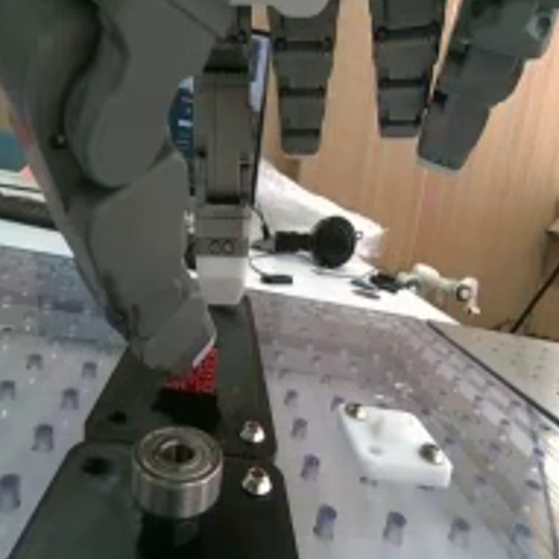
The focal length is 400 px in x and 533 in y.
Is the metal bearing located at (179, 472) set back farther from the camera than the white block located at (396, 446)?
No
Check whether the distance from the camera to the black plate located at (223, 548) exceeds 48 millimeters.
Yes
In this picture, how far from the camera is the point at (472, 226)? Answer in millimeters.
2846 millimeters
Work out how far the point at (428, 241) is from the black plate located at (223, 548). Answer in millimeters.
2906 millimeters
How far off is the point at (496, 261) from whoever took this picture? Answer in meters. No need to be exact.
2.92 meters
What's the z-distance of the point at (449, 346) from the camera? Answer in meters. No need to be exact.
0.34 meters
